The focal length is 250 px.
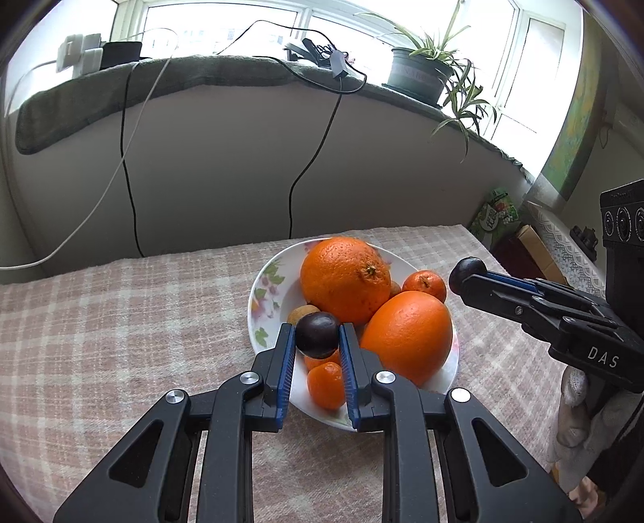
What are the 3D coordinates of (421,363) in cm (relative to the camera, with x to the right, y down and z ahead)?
(6.5, 6.0, 13.7)

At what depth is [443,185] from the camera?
544 mm

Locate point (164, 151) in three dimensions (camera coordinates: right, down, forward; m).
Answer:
(-0.197, -0.148, 0.248)

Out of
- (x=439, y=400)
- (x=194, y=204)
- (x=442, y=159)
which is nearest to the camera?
(x=439, y=400)

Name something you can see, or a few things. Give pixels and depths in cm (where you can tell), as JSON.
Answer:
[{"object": "packet", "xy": [497, 213], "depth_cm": 65.4}, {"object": "potted plant", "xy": [423, 77], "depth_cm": 36.7}, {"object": "checked tablecloth", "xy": [121, 322], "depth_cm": 15.6}, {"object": "dark purple round fruit", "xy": [317, 334], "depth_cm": 11.3}, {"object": "kiwi", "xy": [304, 312]}, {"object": "flowered white plate", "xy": [262, 290], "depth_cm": 18.3}]

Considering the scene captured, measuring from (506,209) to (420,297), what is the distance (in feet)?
2.477

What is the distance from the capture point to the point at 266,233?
41.9cm

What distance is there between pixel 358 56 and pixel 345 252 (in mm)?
1144

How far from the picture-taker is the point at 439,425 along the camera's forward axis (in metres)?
0.063

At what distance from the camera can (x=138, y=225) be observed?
0.292 metres

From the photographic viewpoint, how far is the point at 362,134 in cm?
36.3

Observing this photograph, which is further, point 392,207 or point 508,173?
point 508,173

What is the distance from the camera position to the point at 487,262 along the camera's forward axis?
36.8 centimetres

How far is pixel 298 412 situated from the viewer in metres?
0.152

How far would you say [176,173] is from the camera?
277 mm

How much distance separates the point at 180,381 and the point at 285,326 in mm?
101

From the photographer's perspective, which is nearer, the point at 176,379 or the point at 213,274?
the point at 176,379

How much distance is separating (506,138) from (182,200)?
7.402ft
